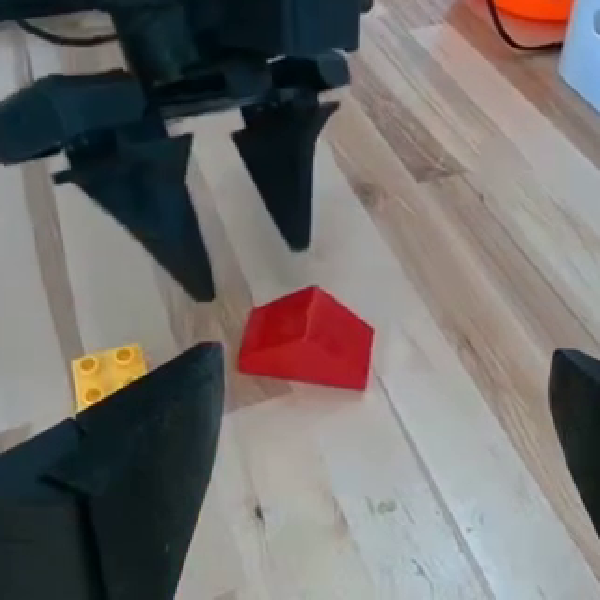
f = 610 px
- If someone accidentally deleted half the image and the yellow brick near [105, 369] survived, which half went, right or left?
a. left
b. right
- b.
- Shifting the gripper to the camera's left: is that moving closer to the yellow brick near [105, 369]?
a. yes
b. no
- a.
